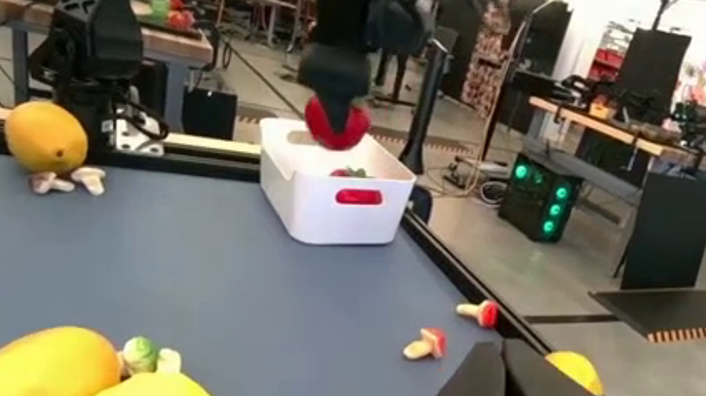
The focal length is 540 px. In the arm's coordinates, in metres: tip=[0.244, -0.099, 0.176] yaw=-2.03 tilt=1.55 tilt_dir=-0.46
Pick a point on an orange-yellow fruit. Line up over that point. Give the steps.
Orange-yellow fruit: at (25, 390)
Spot straight below the gripper: below the picture
Error right in the picture ≈ -0.170 m
Error up in the picture ≈ 0.116 m
Picture right, in the arm's axes = (cos(yaw), sin(yaw)) = (cos(-2.03), sin(-2.03)) = (-0.443, -0.896)
Picture up, in the arm's axes = (-sin(yaw), cos(yaw)) = (0.896, -0.443)
Move = error right × picture right + error up × picture up = -0.170 × (-0.443, -0.896) + 0.116 × (0.896, -0.443) = (0.179, 0.101) m
New position = tip + move = (0.244, -0.099) + (0.179, 0.101) = (0.423, 0.002) m
Length of the move = √(0.179² + 0.101²) = 0.206 m
Lined up before moving (within 0.02 m)? 0.206 ≥ 0.02, so no
